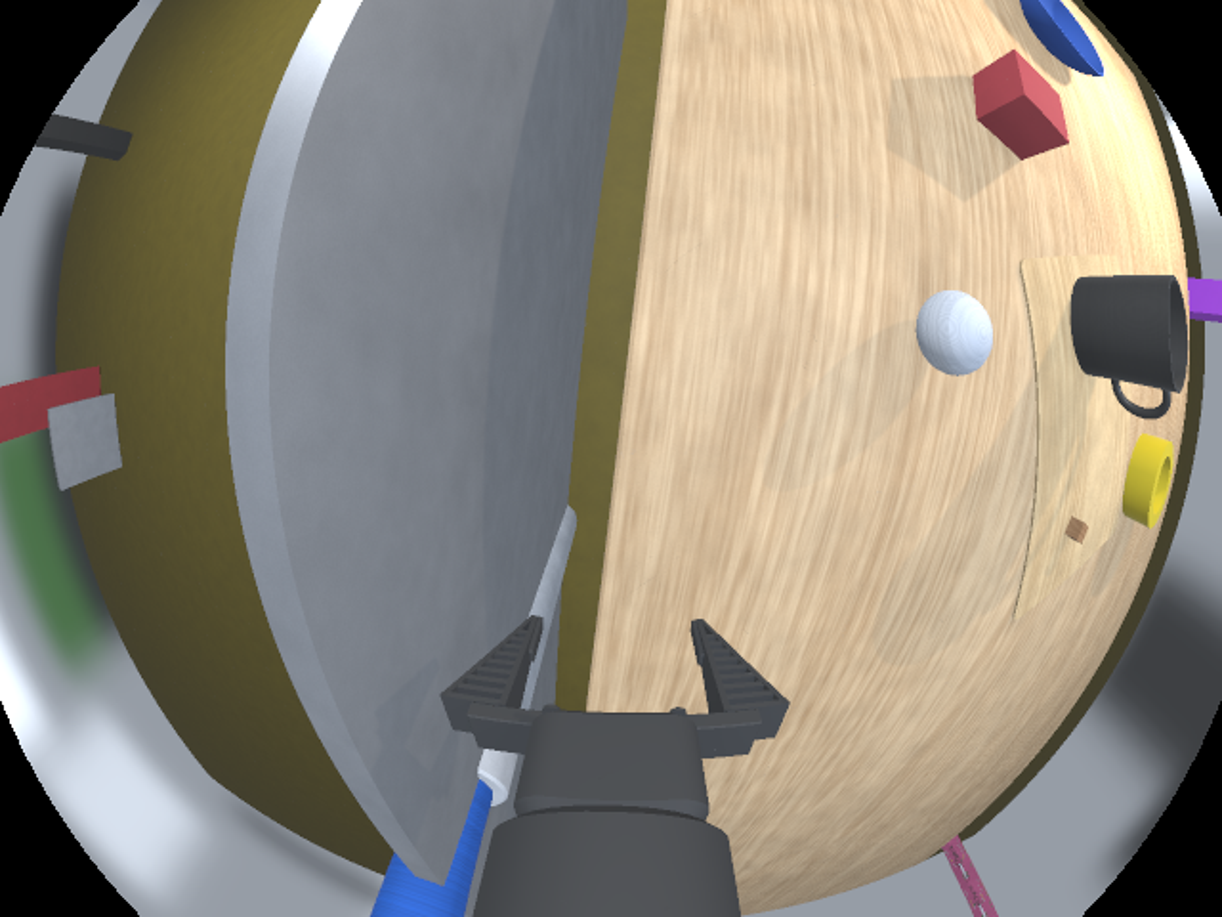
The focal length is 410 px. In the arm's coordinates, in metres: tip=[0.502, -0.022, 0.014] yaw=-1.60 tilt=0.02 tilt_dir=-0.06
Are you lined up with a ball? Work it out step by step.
Ball: pixel (953, 333)
Spot straight below the gripper: (618, 546)
Gap right in the picture ≈ 0.171 m
Gap up in the picture ≈ 0.130 m
Picture right, in the arm's axes = (cos(yaw), sin(yaw)) = (cos(-1.60), sin(-1.60)) = (-0.029, -1.000)
Picture up, in the arm's axes = (-sin(yaw), cos(yaw)) = (1.000, -0.029)
Move = gap right · picture right + gap up · picture up = 0.171 · (-0.029, -1.000) + 0.130 · (1.000, -0.029) = (0.125, -0.175) m
Target = tip + move = (0.502, -0.022) + (0.125, -0.175) = (0.627, -0.197) m
Length of the move = √(0.125² + (-0.175)²) = 0.215 m
Lined up (within 0.02 m)? 0.215 ≥ 0.02, so no
